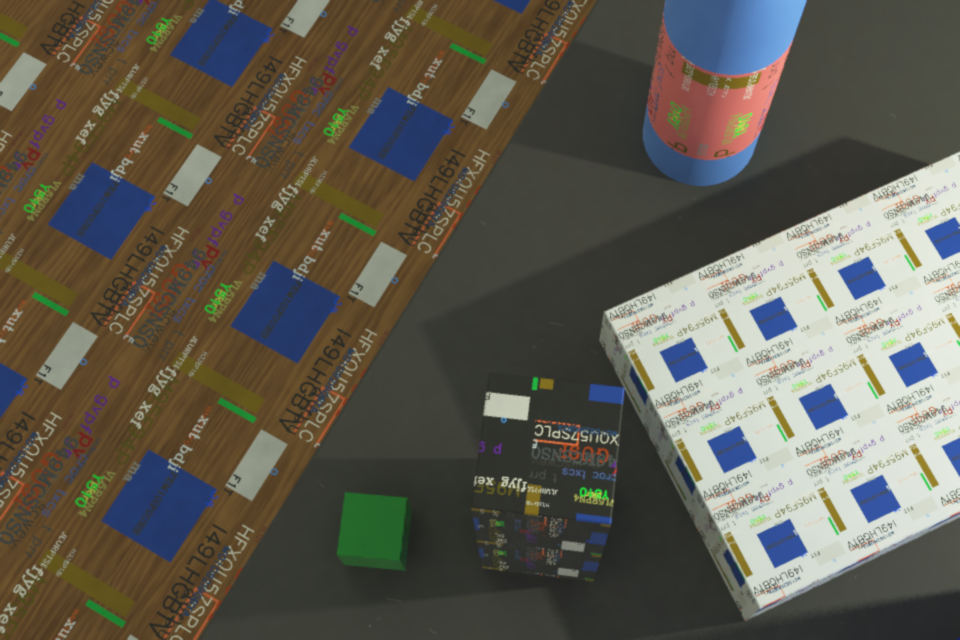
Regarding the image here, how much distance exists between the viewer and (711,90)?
80.8 cm

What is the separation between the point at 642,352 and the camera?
83.4 centimetres

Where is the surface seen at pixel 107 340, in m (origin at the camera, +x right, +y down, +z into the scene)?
(-0.429, 0.024, 1.611)

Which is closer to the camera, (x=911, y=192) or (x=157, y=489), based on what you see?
(x=911, y=192)

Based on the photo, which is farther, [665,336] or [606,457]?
[665,336]

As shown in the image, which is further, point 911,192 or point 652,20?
point 652,20

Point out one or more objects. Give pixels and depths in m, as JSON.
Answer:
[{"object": "cube", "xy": [374, 531], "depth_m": 0.823}]

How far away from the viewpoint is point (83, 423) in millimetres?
1579

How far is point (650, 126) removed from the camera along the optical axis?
35.70 inches

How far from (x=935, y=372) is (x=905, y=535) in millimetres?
100

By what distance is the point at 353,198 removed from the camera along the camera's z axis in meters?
1.66

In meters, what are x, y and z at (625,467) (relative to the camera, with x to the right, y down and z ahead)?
(0.090, 0.092, 0.870)

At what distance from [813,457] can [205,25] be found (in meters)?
1.16

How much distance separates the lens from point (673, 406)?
0.82m

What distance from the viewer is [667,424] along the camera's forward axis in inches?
32.27

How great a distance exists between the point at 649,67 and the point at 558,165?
97 millimetres

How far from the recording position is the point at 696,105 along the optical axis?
830 mm

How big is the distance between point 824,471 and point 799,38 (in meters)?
0.32
